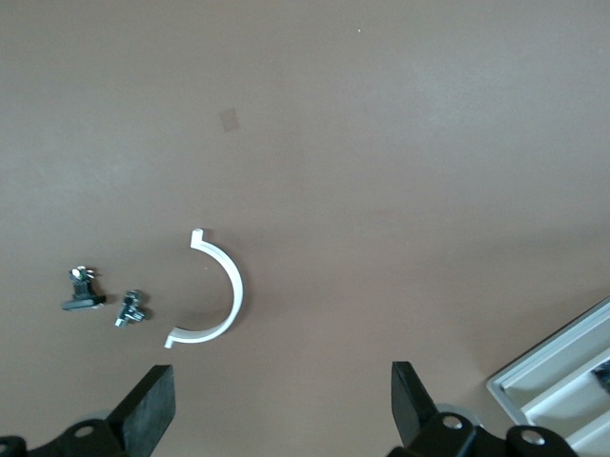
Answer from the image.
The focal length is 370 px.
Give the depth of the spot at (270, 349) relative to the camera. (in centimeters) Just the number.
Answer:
58.6
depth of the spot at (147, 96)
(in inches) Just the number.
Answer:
20.5
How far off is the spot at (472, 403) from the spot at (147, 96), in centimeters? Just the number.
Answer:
68.2
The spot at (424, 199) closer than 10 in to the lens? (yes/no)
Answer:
no
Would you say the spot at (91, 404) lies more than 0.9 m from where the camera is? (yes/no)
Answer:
no
